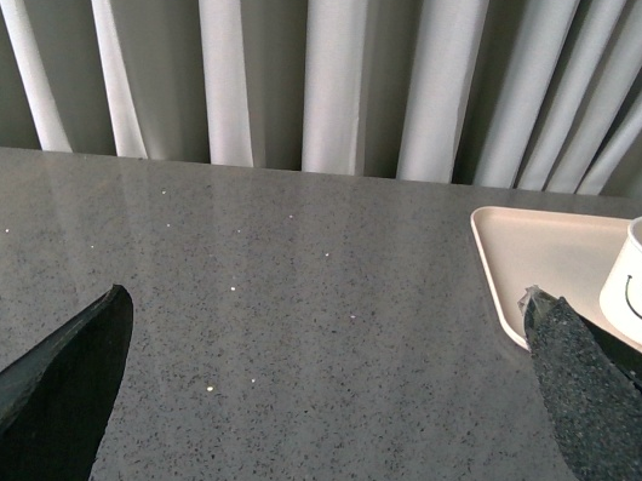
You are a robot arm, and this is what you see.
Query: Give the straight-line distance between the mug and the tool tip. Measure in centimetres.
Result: approx. 41.3 cm
